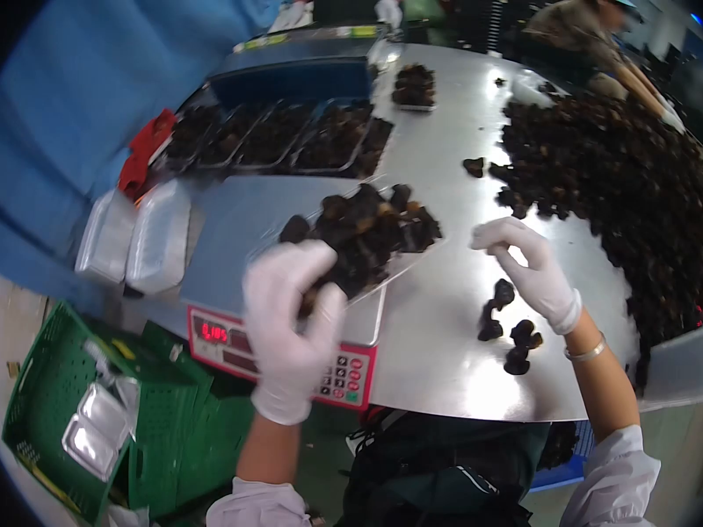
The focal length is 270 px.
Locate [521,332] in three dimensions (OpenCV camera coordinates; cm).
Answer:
(26.2, 10.6, 34.8)

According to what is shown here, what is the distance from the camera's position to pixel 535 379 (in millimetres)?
315

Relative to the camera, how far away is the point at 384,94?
60.9 cm

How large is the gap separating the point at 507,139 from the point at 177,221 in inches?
29.63

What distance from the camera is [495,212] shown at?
434 millimetres

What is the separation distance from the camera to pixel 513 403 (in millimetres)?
312

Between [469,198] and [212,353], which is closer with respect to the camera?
[212,353]

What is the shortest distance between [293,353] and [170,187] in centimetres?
53.3

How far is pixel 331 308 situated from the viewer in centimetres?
19.8

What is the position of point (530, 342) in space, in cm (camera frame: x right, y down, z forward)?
(27.7, 12.2, 33.9)

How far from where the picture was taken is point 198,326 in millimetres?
370

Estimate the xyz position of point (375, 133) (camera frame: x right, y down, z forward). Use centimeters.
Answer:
(4.8, -27.6, 52.7)

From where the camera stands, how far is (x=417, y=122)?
1.842 feet

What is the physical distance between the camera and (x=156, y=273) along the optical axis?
1.450ft

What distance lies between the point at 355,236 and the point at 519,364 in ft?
1.022

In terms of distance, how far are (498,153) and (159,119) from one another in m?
1.062

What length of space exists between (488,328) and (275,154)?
498 mm

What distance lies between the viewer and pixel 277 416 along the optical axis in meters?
0.218

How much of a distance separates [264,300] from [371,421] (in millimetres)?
556
